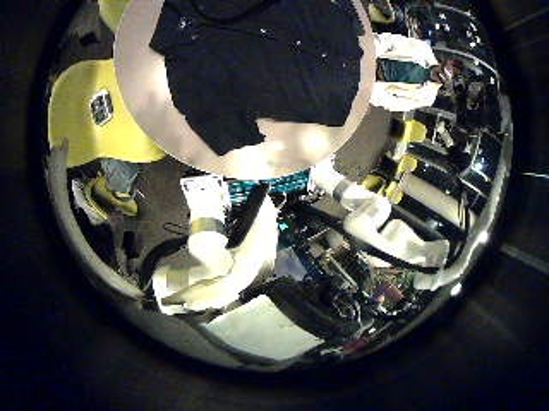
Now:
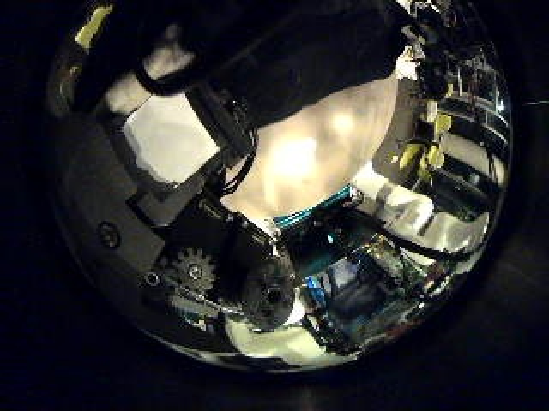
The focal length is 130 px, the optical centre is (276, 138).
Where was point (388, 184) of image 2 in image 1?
[345, 180]
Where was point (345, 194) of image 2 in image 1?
[303, 185]
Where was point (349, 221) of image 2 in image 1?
[303, 214]
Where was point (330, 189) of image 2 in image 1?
[292, 167]
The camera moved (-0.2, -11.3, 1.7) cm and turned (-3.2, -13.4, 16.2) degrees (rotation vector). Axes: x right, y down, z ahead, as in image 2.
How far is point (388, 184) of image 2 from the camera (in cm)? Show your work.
Match in image 1: (345, 180)
Lens distortion: too large to triangulate
Estimated depth ~ 33.6 cm
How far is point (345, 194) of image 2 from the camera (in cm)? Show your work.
Match in image 1: (303, 185)
Lens distortion: too large to triangulate
Estimated depth ~ 47.2 cm
